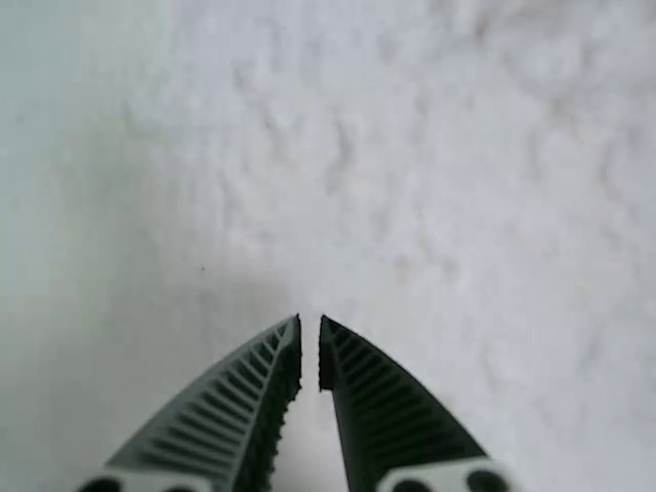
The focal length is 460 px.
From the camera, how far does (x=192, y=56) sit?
0.628 ft

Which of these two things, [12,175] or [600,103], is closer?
[600,103]

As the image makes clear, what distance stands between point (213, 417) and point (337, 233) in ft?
0.304

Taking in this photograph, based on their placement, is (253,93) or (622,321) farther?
(253,93)

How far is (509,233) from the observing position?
0.521 feet

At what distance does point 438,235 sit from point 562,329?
5.0 cm

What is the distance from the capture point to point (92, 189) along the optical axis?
0.194m

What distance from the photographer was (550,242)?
156 millimetres

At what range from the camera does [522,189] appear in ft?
0.524

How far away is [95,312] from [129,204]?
4.6 centimetres

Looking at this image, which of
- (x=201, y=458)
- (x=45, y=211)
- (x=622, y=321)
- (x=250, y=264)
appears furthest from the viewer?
(x=45, y=211)

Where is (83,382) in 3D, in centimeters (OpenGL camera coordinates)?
(-9.8, -5.5, -18.6)

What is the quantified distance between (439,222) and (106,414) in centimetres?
14.8

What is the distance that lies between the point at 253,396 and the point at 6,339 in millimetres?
154

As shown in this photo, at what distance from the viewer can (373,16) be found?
6.98 inches

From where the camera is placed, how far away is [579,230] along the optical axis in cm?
15.5

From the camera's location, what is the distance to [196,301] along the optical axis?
0.589ft

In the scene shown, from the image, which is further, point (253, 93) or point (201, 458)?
point (253, 93)

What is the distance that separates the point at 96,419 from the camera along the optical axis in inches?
7.19

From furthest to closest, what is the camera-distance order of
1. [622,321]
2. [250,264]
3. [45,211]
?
[45,211], [250,264], [622,321]

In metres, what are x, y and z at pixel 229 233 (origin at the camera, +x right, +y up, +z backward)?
(-0.039, 0.005, -0.180)

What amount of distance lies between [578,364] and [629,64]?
102mm

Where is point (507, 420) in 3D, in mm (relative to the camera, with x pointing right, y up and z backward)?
(59, -57, -153)
